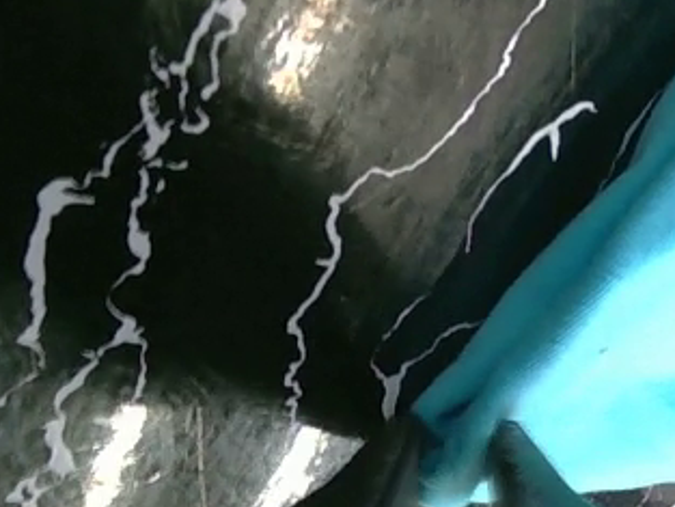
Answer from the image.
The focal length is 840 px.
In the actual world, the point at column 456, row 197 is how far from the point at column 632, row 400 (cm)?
Estimated: 7.2 cm.
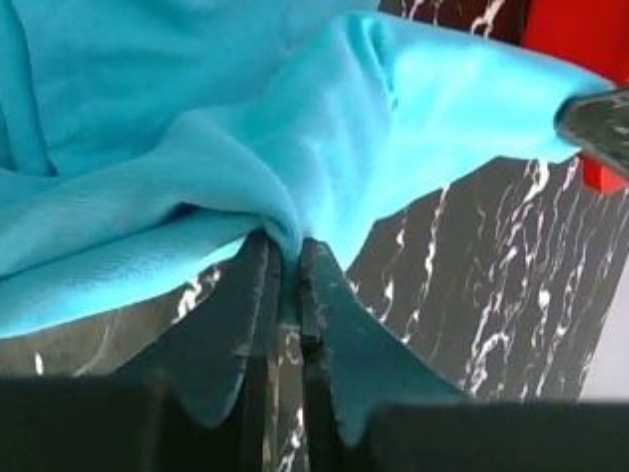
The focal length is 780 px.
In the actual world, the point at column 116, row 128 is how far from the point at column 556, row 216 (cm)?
Estimated: 44.7 cm.
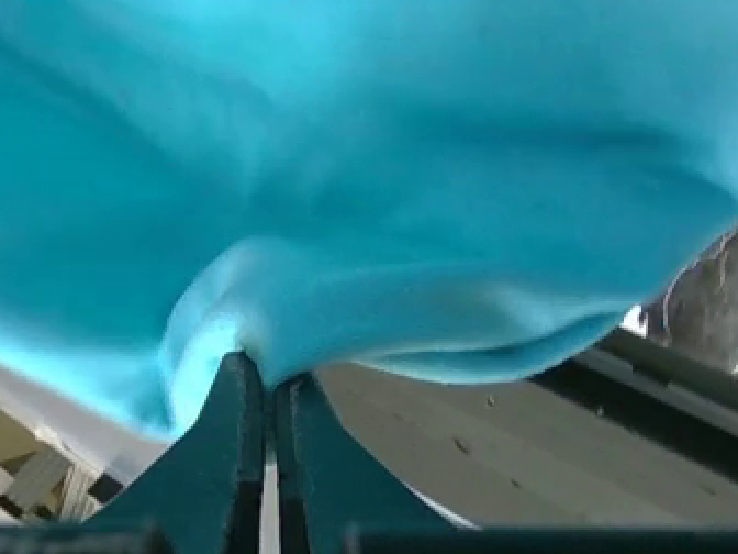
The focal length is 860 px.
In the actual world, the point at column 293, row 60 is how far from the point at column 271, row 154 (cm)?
Estimated: 2.4 cm.
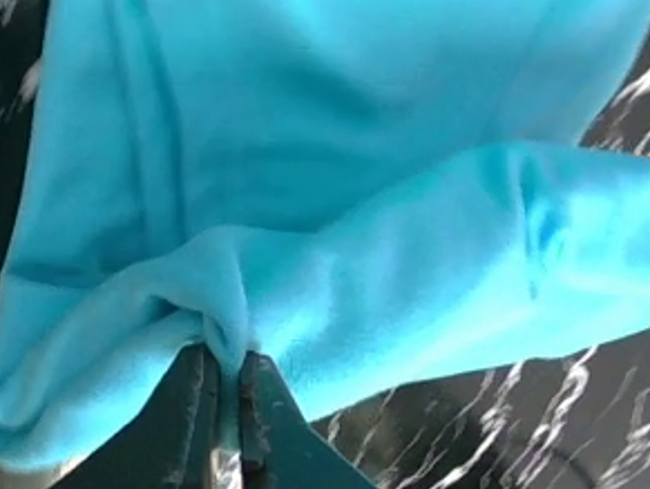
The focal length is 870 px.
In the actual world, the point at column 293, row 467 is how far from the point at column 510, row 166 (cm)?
Estimated: 14.2 cm.
